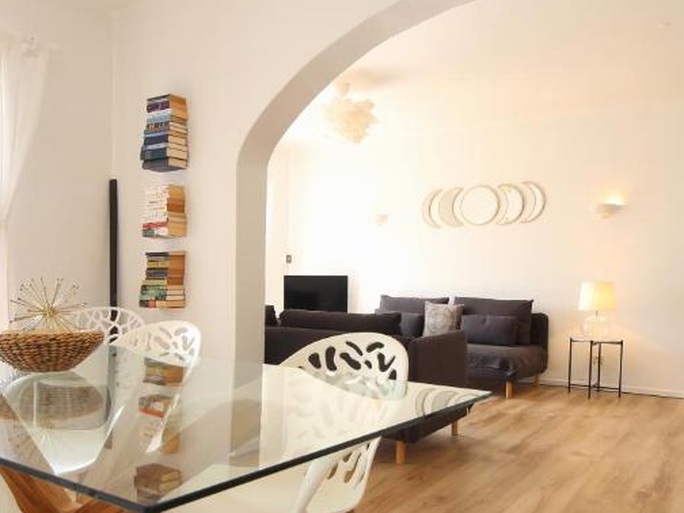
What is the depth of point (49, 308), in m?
3.71
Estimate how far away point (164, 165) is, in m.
3.68
